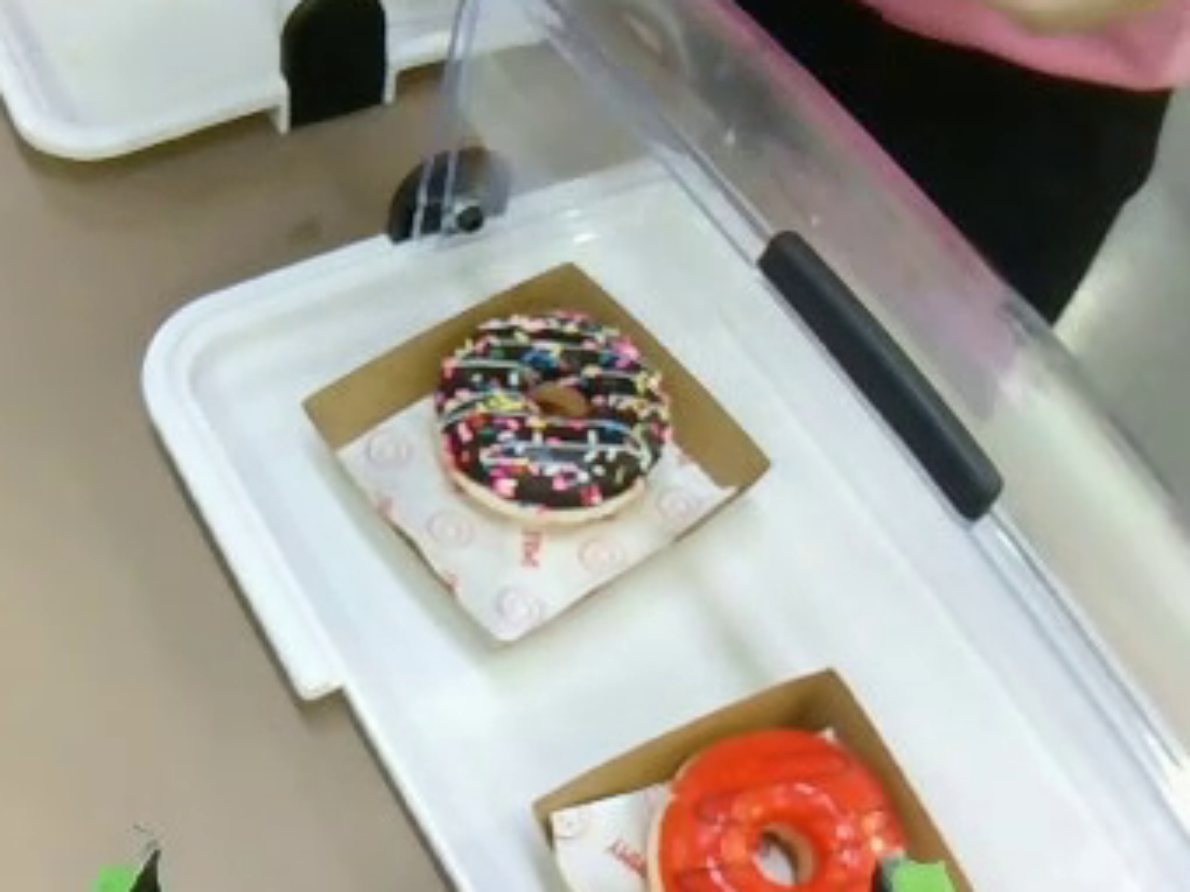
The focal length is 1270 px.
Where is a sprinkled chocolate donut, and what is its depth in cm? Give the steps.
Position in the image: (547, 400)
Opposite edges: (439, 418), (670, 418)
Apparent size = 670 - 439 = 231 px
Real size ~ 9.1 cm
Distance from the camera = focal length * real size / apparent size = 1270 * 9.1 / 231 = 50.0 cm
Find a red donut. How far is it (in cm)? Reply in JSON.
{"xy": [757, 795], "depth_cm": 41.9}
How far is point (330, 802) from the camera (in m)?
0.444
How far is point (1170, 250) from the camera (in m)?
2.060
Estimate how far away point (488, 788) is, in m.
0.449
